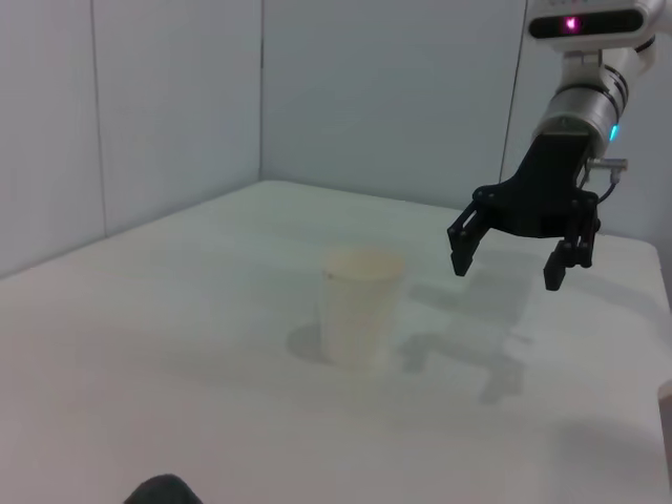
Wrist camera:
**Check whether the distance from the camera to the point at 606,294 exceeds 40 cm.
A. No B. Yes**
B

**How much distance separates the camera from the point at 607,438?
A. 20 cm B. 43 cm C. 9 cm**
B

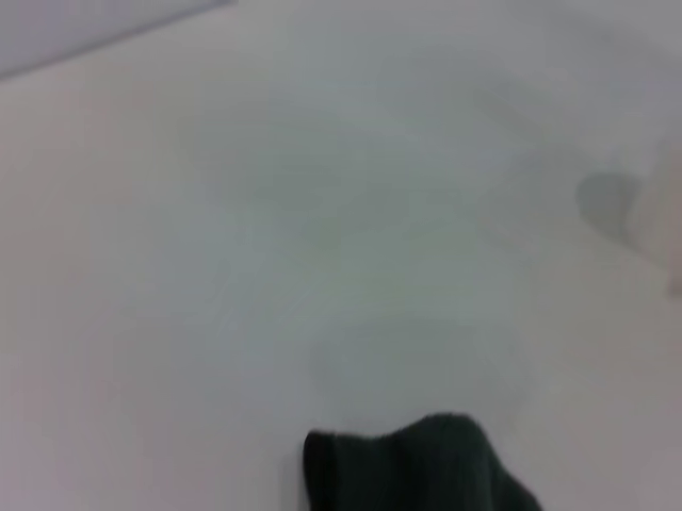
**Check whether the distance from the camera to the point at 199,162 exceeds 20 cm.
A. Yes B. No**
A

**How much distance separates the camera from the point at 524,203?
A. 71 cm B. 38 cm C. 249 cm D. 133 cm**
B

